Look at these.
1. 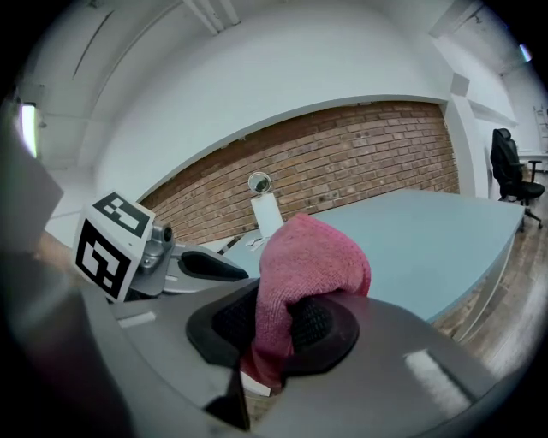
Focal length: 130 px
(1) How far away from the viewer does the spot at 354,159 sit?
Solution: 759 mm.
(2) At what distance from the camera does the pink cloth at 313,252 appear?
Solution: 86 mm.
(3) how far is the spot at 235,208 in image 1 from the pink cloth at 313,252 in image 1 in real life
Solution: 948 mm.
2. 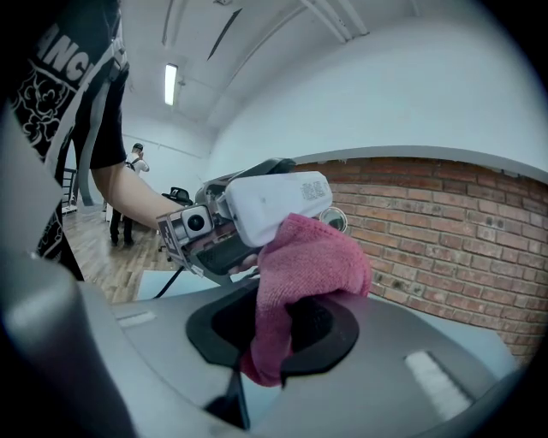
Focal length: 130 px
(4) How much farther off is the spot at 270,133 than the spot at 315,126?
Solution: 381 mm.
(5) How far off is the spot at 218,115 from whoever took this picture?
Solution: 2639 mm.
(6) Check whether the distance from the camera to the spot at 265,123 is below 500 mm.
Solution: No.
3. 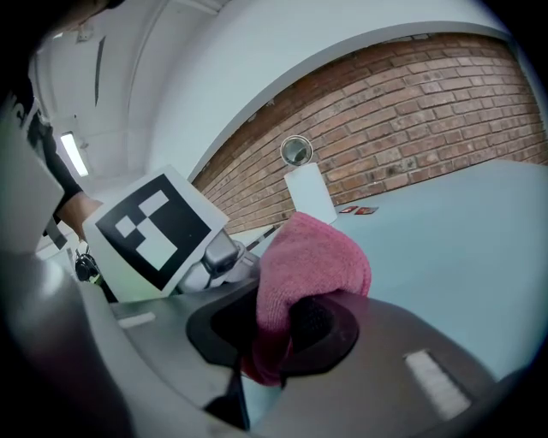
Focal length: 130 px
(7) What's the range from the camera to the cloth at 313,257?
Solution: 85 mm.
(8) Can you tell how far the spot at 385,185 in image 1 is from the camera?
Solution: 747 mm.
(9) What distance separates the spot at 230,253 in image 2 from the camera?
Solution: 122 mm.
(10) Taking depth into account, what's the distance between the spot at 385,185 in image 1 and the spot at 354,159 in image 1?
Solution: 302 mm.
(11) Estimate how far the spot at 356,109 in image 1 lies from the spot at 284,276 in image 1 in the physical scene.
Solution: 1143 mm.
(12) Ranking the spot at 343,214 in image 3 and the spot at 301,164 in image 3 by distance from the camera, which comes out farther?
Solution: The spot at 301,164 in image 3.
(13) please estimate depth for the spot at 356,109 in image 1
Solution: 675 mm.
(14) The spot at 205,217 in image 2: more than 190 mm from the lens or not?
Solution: No.
